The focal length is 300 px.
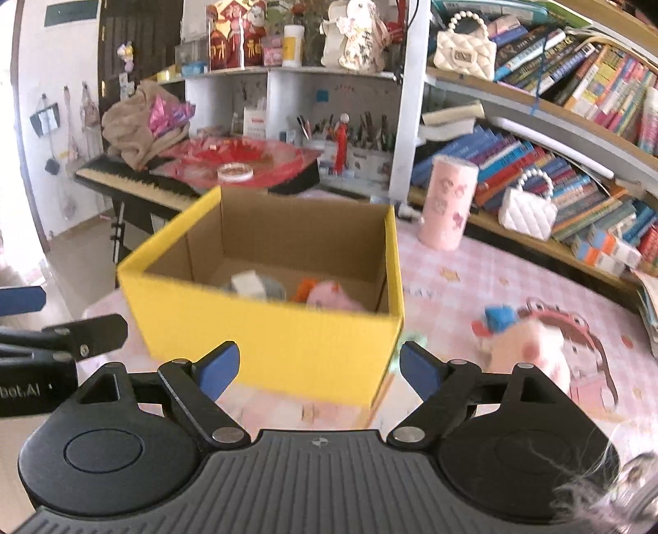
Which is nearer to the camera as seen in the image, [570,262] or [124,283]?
[124,283]

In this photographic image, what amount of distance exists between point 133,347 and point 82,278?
177.0cm

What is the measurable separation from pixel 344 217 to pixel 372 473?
365 millimetres

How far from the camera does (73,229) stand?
6.300 feet

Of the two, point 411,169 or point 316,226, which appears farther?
point 411,169

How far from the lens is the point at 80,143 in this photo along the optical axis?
1691 mm

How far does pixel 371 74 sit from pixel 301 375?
2.134 ft

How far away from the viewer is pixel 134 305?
25.0cm

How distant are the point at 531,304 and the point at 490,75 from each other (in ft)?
1.414

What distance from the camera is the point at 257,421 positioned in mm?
253

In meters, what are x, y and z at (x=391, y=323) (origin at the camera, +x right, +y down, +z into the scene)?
(0.051, 0.035, 0.206)

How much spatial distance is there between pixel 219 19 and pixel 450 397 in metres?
0.979

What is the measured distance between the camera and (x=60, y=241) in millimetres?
1838

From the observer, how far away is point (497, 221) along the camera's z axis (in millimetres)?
585

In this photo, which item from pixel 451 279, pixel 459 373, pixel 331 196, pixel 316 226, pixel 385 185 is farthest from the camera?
pixel 385 185

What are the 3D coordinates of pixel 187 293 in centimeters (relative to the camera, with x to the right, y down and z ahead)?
(-10.1, 1.6, 22.5)

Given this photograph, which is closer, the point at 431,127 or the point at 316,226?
the point at 316,226

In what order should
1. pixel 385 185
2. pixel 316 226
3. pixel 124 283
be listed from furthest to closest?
pixel 385 185
pixel 316 226
pixel 124 283

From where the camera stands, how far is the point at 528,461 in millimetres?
40

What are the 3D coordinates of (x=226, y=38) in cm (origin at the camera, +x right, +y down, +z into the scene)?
(-25.9, -66.8, 65.8)

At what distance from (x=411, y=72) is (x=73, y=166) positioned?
2421 mm

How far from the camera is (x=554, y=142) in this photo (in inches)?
17.83

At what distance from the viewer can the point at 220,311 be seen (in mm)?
229
